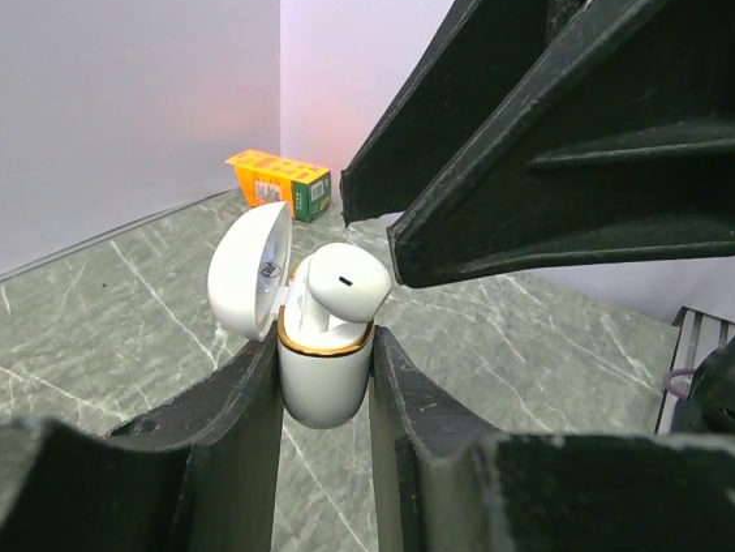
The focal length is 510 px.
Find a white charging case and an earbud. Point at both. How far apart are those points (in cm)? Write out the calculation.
White charging case: at (253, 292), depth ≈ 11.3 cm
Earbud: at (348, 282), depth ≈ 10.4 cm
Offset in the image plane ≈ 2.1 cm
Depth offset = 11.3 − 10.4 = 0.9 cm
Distance = √(offset in the image plane² + depth offset²) = √(2.1² + 0.9²) = 2.3 cm
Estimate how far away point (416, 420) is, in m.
0.081
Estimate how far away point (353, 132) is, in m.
0.866
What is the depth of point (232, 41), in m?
0.800
